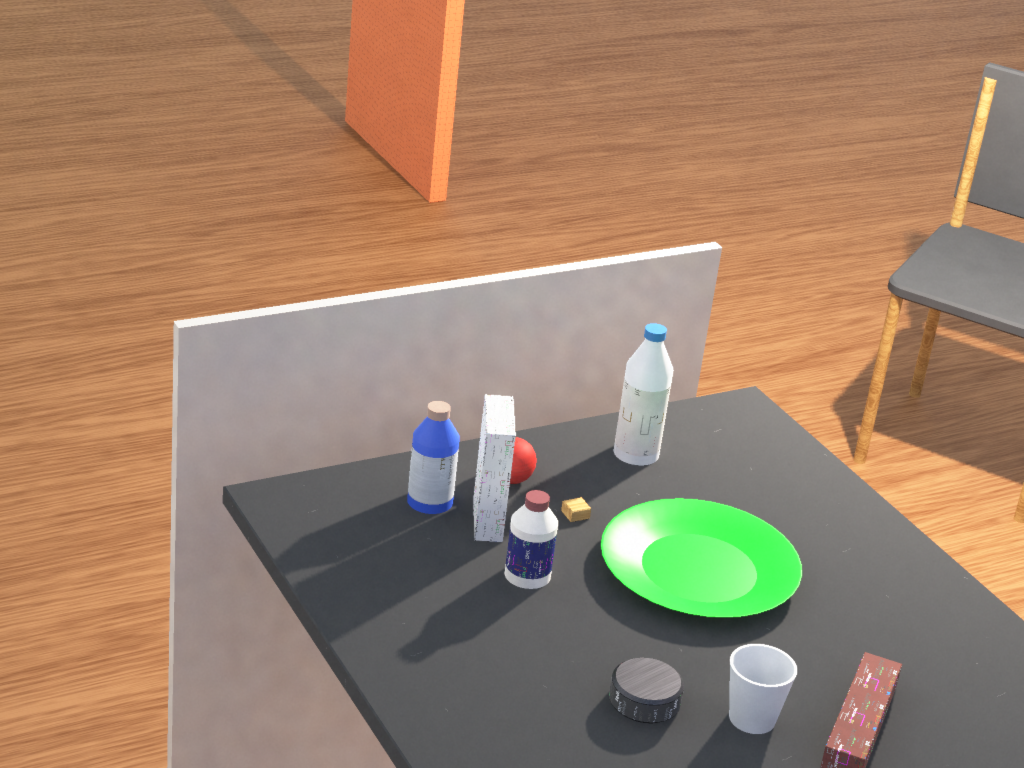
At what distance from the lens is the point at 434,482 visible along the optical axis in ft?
8.24

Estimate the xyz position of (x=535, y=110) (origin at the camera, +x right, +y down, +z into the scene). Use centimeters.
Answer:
(7.4, -86.0, 599.4)

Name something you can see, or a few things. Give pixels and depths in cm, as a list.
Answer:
- bottle (644, 400): 264.2 cm

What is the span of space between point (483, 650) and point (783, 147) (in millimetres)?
3893

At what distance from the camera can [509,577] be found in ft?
7.94

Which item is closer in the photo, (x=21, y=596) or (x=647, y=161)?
(x=21, y=596)

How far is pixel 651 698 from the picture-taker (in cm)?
219.5

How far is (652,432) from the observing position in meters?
2.67

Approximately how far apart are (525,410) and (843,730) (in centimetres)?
91.9

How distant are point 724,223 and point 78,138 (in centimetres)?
186.0

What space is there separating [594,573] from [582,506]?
0.13 metres

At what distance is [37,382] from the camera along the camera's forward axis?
14.064 feet

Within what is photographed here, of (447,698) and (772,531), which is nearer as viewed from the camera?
(447,698)

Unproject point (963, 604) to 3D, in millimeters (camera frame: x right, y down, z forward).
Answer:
(588, 287, 2481)

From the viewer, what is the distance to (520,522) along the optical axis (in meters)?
2.38

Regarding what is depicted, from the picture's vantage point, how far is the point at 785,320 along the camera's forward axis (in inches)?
193.84

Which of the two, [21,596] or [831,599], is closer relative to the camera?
[831,599]

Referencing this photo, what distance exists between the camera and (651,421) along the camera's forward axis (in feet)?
8.73
